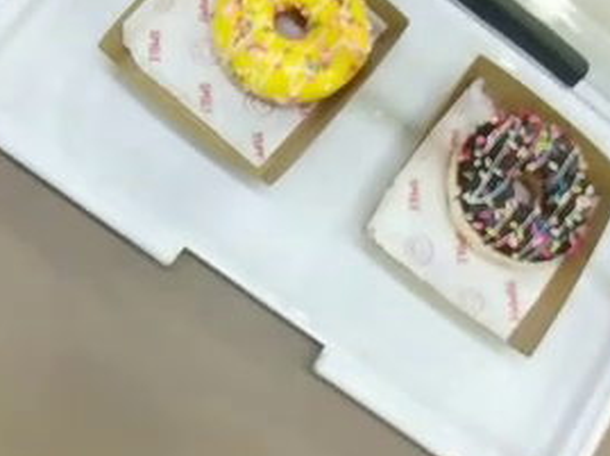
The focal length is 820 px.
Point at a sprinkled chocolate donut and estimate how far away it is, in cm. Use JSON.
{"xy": [520, 191], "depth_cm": 49.1}
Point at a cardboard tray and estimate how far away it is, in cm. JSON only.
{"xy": [112, 44], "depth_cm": 46.3}
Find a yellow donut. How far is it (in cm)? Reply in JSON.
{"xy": [280, 66], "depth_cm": 46.6}
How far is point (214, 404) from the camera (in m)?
0.47
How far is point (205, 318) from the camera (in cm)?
47.7
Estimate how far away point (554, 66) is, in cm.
31.6
